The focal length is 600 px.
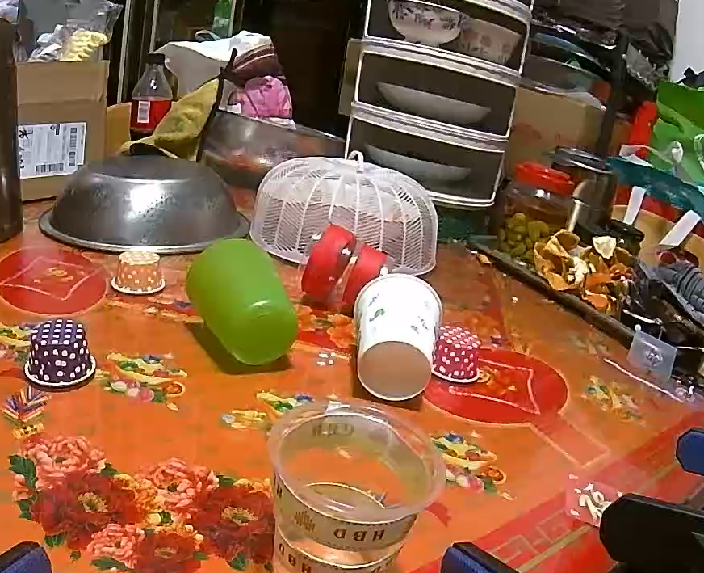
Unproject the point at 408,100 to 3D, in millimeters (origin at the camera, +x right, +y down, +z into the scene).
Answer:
(84, -260, 813)

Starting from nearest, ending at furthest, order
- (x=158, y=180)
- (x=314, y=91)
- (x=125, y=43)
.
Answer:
(x=158, y=180) < (x=125, y=43) < (x=314, y=91)

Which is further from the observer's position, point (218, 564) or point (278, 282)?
point (278, 282)

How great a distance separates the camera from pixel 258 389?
15.87 inches

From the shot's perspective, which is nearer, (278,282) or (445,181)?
(278,282)

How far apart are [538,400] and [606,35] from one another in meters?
0.931

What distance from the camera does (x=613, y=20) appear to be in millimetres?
1052

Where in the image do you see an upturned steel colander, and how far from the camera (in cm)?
(144, 205), 60.9 cm

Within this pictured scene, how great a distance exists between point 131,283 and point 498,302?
39.3cm

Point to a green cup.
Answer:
(240,301)

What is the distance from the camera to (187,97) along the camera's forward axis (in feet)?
2.720

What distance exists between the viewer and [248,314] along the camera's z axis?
1.311ft

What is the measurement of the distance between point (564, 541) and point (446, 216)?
55.6cm

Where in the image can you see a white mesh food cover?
(345, 209)

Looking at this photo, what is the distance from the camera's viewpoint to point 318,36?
1491mm

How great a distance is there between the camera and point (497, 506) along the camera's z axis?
34.2 centimetres

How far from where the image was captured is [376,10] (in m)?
0.772

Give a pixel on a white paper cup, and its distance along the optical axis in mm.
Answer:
(395,339), 397 mm

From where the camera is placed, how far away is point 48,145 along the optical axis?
701 mm

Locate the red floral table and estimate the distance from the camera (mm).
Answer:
[100, 450], 310 mm

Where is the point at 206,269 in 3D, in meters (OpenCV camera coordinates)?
(-0.105, -0.014, 0.429)

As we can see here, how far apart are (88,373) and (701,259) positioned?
3.402 feet

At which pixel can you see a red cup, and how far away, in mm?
(342, 262), 524 mm
